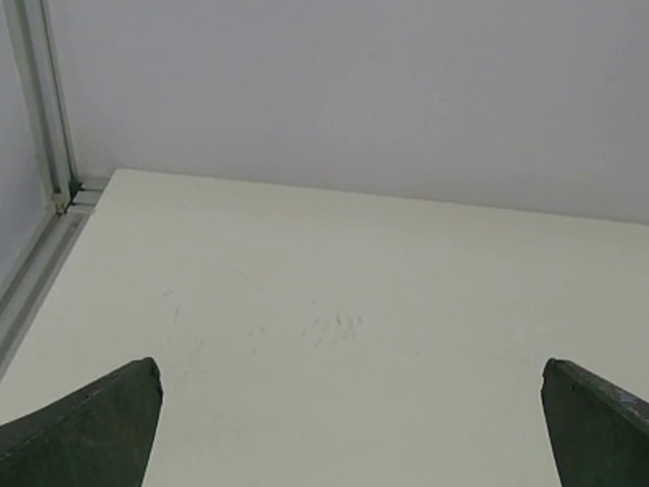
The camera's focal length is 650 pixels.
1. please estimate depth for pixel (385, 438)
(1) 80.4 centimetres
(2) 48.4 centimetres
(2)
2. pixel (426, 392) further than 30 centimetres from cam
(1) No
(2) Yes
(2)
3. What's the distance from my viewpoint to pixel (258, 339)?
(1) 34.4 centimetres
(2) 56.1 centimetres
(2)
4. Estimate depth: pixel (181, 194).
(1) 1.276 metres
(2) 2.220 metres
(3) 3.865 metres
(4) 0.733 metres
(4)
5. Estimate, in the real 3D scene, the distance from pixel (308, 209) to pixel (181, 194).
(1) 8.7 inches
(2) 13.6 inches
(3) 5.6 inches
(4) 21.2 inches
(3)
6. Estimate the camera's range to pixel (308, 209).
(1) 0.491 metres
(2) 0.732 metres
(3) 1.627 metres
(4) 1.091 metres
(2)
